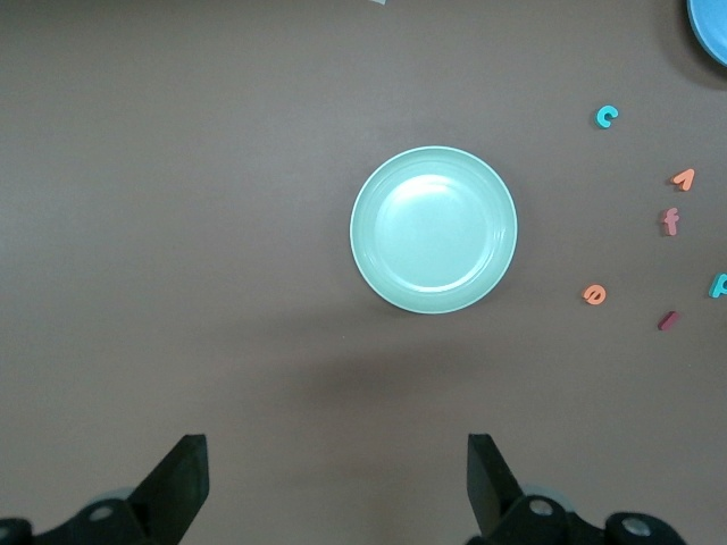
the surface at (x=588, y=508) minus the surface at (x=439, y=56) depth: 8cm
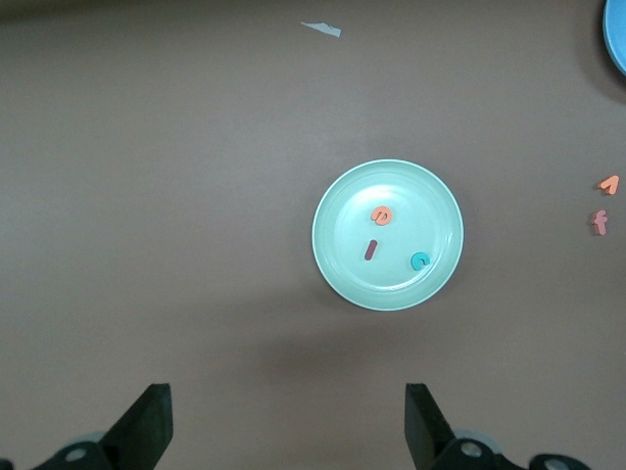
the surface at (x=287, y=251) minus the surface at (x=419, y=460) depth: 41cm
